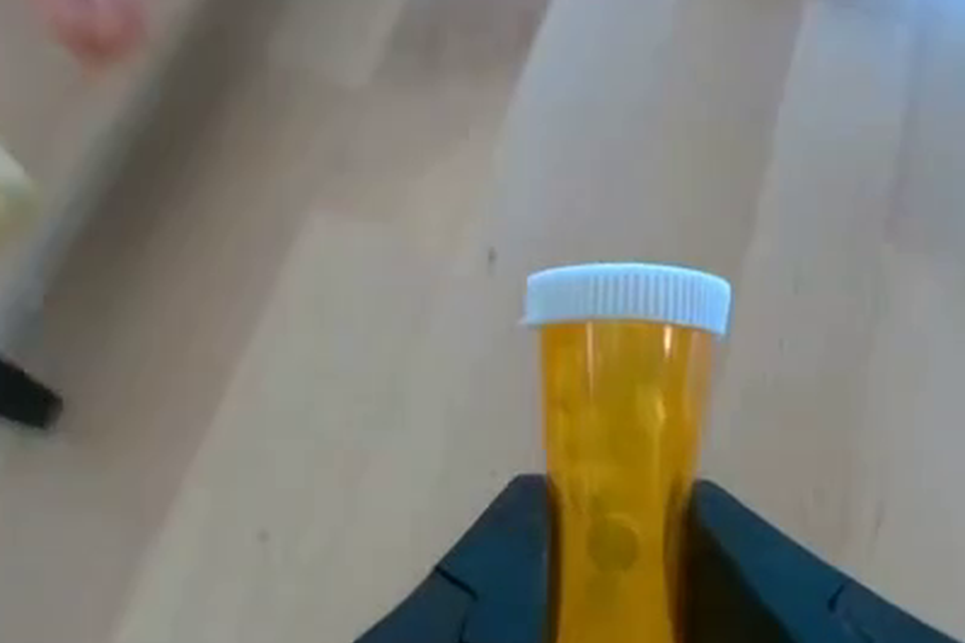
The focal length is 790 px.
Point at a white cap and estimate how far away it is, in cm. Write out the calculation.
Pixel: (646, 293)
Edge pixels: (525, 291), (730, 302)
Size in pixels = √((730 − 525)² + (302 − 291)²) = 205 px
Real size ≈ 2.8 cm
Distance = focal length × real size ÷ size in pixels = 790 × 2.8 ÷ 205 = 10.8 cm
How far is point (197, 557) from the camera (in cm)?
21.0
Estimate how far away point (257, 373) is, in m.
0.23
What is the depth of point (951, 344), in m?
0.27
